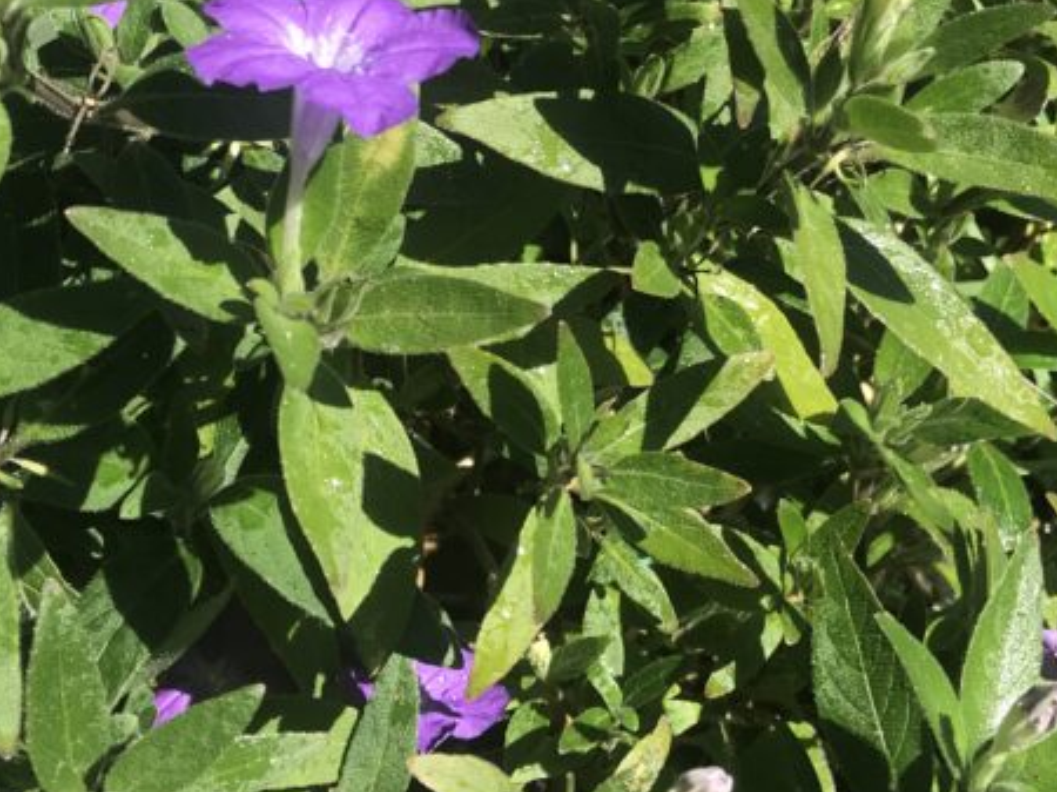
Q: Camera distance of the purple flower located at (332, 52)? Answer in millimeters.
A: 487 millimetres
